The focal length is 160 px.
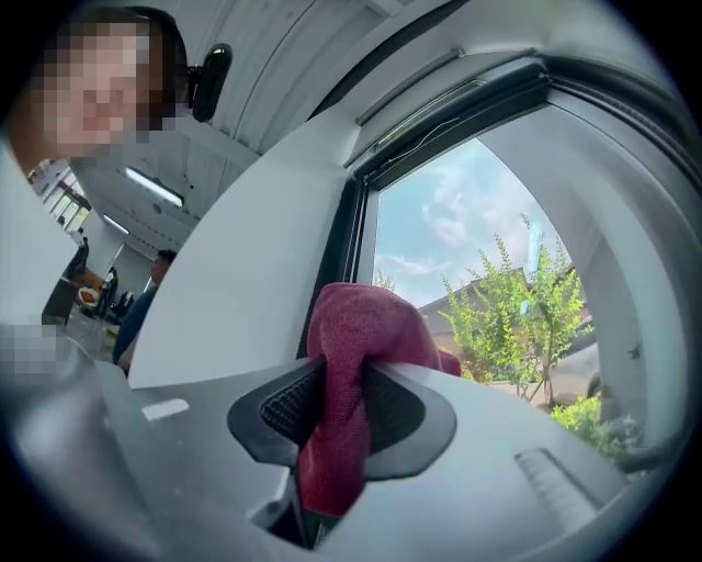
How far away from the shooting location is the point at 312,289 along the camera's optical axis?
322mm

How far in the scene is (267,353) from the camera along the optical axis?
9.02 inches

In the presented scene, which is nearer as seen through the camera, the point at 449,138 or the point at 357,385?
the point at 357,385

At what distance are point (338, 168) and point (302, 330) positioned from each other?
0.528m

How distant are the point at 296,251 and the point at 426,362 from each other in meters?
0.292

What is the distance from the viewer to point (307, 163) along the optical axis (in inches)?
16.10

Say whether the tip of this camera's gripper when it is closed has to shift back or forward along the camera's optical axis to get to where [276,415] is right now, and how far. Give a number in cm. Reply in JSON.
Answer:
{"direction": "back", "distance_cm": 5.0}

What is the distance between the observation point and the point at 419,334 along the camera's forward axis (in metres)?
0.103

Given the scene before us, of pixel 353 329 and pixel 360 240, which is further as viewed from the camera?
pixel 360 240

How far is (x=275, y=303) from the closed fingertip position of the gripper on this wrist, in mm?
197

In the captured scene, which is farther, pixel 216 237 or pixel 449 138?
pixel 449 138

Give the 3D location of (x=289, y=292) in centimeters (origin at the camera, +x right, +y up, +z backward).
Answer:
(-11.2, -2.6, -28.6)

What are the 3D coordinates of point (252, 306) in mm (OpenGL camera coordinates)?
(-153, -45, -234)

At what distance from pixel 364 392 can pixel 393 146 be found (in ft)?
1.923

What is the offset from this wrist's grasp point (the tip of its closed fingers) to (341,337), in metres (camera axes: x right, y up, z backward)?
(0.001, 0.016, 0.008)

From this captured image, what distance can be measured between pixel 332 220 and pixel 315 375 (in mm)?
395

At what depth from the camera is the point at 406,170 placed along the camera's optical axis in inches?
18.96

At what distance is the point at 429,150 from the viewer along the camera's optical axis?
39.8cm

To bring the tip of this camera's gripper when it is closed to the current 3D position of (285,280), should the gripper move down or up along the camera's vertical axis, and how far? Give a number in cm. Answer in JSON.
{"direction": "up", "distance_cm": 4.9}

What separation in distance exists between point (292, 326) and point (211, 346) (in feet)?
0.429

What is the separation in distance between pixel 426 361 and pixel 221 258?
0.288 m

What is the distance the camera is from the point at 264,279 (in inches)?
10.21

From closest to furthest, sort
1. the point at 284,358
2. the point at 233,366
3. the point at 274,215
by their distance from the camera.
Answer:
the point at 233,366 < the point at 284,358 < the point at 274,215

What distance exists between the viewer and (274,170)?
32.3 cm

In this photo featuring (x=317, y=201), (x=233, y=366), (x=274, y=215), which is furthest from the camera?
(x=317, y=201)

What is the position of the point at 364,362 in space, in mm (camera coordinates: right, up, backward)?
(8, -51, -93)

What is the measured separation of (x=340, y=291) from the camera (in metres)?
0.118
